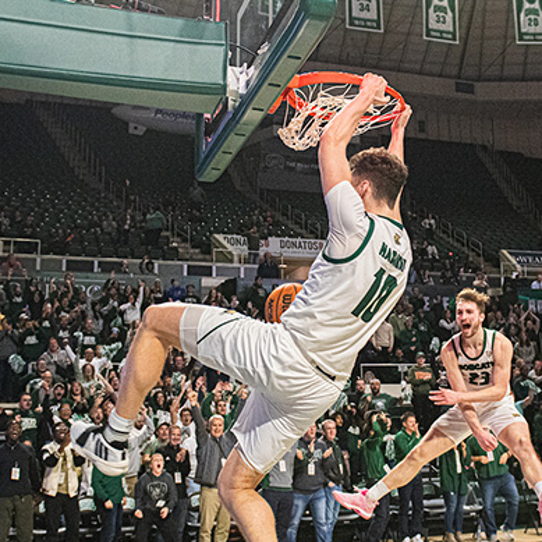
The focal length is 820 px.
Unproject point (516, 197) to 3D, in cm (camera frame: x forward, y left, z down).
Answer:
(3381, -1009, -304)

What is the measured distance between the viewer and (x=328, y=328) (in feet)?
13.3

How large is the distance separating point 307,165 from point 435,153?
6.13 meters

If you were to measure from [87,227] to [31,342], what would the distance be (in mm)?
8629

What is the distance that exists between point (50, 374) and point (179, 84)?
277 inches

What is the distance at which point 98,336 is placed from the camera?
14.7 metres

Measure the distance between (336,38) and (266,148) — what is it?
486cm

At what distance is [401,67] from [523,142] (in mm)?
7550

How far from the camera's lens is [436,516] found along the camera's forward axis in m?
13.4

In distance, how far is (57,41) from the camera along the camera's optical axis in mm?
6270

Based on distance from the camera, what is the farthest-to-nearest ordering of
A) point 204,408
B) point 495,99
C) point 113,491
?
point 495,99 → point 204,408 → point 113,491

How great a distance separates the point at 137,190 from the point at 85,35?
71.0 feet

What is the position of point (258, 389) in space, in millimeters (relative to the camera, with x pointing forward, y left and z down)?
(4164, 63, 597)

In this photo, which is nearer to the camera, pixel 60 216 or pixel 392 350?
pixel 392 350

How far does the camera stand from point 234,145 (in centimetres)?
711

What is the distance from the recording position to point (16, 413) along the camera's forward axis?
11713 mm

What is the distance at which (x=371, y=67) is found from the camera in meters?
32.0

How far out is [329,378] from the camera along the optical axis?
414 centimetres

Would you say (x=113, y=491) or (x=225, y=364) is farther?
(x=113, y=491)

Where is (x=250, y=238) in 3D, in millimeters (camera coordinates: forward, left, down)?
(23514, 595, -915)

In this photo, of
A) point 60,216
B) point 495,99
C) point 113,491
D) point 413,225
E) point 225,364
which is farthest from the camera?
point 495,99

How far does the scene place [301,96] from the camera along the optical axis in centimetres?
754

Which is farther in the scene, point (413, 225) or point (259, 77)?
point (413, 225)
